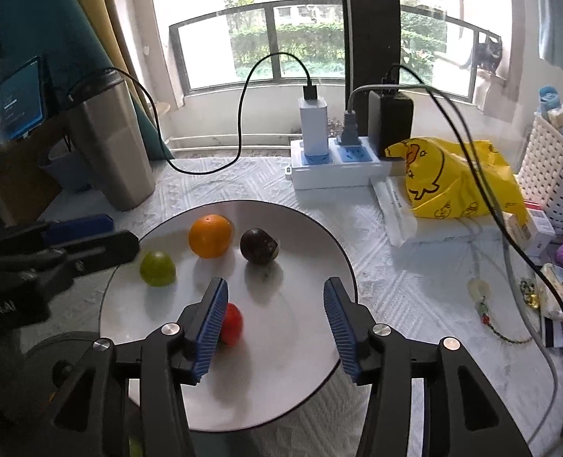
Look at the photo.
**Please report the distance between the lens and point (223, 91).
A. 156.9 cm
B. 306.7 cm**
A.

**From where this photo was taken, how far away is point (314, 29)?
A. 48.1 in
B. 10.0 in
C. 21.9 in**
A.

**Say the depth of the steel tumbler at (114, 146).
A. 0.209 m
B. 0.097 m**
A.

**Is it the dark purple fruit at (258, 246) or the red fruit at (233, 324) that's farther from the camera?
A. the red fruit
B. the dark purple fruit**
B.

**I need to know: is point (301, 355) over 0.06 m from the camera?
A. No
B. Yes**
B.

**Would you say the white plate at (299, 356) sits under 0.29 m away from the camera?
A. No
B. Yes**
B.

